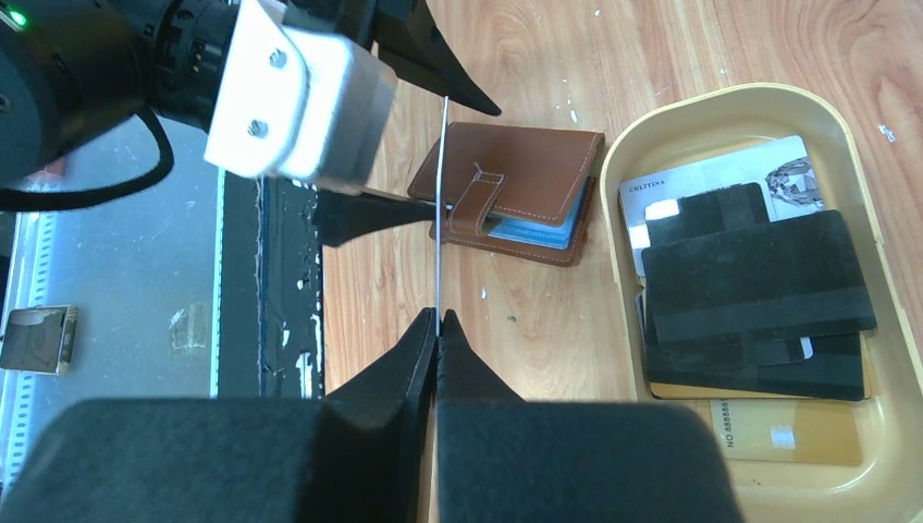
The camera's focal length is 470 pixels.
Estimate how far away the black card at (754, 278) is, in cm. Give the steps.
Actual size ≈ 5.3 cm
Edges: (744, 228), (767, 339)
Apparent size = sqrt((767 - 744)^2 + (339 - 228)^2) = 113 px
Depth = focal length * actual size / apparent size = 470 * 5.3 / 113 = 22.0 cm
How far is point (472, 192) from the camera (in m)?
0.271
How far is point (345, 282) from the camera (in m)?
0.360
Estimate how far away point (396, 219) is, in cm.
24.6
